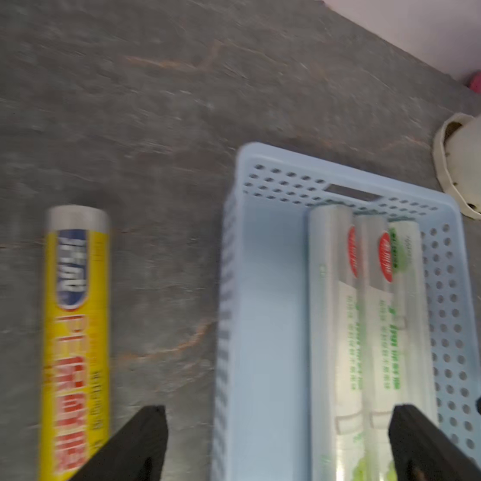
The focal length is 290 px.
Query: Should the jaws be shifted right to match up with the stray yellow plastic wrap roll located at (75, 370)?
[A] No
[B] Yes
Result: A
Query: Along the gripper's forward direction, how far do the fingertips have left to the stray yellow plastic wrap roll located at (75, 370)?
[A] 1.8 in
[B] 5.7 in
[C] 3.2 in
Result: C
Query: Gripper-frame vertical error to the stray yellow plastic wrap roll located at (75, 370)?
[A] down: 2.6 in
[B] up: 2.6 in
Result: A
